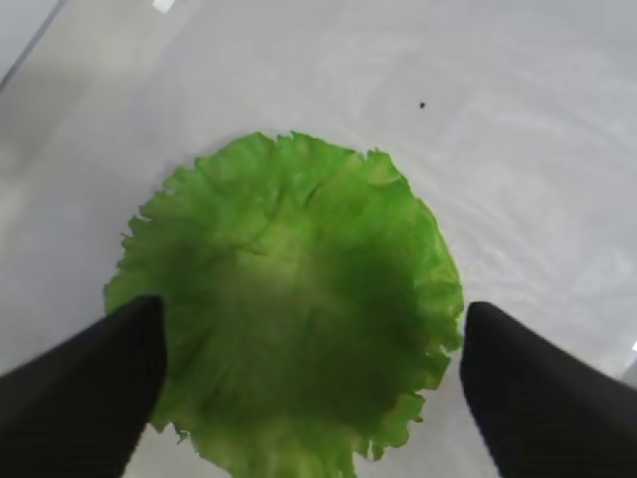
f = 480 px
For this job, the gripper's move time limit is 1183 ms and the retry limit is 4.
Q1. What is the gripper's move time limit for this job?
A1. The gripper's move time limit is 1183 ms.

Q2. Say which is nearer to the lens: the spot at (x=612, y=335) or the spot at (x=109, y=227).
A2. The spot at (x=612, y=335).

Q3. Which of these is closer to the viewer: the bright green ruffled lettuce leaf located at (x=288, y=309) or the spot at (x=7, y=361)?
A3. The bright green ruffled lettuce leaf located at (x=288, y=309).

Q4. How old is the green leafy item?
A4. I can't tell its age from a photo.

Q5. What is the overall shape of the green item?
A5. It is roughly round, with a ruffled edge.

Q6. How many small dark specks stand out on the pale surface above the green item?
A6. There is one small dark speck.

